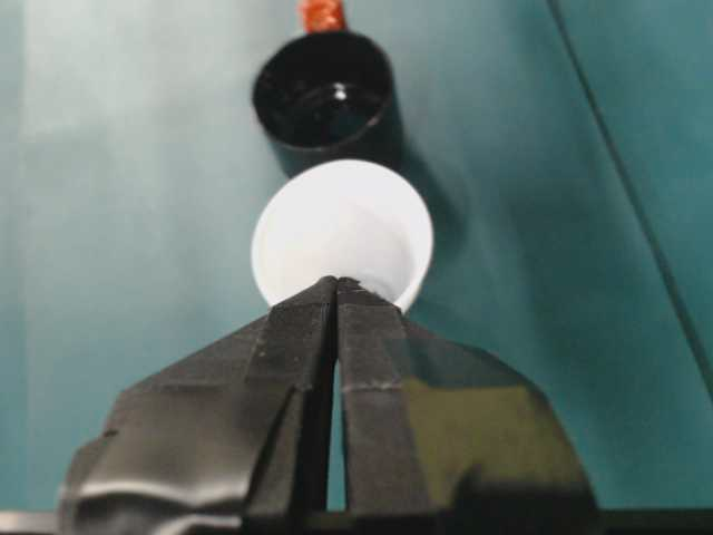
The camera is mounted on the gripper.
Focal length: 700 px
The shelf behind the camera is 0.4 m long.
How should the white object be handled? Grip it gently by the rim and keep it upright as you lift it.
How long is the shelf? The shelf is 0.4 m long.
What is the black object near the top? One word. Cup
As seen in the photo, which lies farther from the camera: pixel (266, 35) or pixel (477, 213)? Pixel (266, 35).
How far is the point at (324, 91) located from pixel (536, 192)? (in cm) Around 12.9 centimeters.
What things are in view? White cup, black cup, orange object, gripper, green surface
